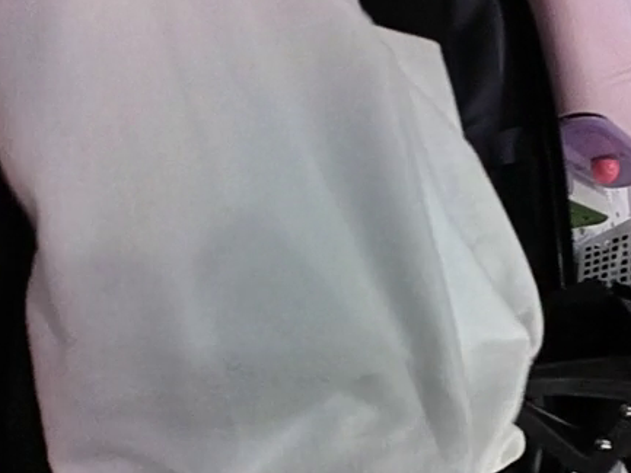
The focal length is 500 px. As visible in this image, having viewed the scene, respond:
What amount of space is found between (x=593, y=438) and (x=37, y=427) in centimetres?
20.7

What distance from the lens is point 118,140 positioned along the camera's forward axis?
104 millimetres

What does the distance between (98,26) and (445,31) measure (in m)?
0.28

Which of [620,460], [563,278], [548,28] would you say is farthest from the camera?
[548,28]

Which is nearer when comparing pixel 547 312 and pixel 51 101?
pixel 51 101

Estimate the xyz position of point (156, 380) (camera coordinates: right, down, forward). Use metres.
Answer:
(-0.034, 0.030, 0.099)

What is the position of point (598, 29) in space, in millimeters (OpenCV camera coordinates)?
(219, -170, 327)

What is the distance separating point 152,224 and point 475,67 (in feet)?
0.94

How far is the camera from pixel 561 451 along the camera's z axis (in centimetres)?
18.3

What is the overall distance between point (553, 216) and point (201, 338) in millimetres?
249

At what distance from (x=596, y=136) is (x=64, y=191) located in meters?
0.34

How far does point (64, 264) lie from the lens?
9.4 cm

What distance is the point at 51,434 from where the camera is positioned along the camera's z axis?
88mm

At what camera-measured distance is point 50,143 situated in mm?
97

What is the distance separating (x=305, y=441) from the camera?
0.11 meters

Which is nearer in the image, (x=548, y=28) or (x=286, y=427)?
(x=286, y=427)

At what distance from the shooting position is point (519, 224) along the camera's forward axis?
298mm

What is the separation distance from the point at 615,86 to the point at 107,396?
0.39 meters

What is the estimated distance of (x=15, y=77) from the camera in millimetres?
96

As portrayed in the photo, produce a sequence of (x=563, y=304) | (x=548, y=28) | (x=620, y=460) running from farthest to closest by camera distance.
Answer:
(x=548, y=28), (x=563, y=304), (x=620, y=460)

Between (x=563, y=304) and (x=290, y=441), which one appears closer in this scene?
(x=290, y=441)

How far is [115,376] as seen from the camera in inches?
3.76

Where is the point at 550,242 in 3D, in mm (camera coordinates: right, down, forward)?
(144, 2, 282)
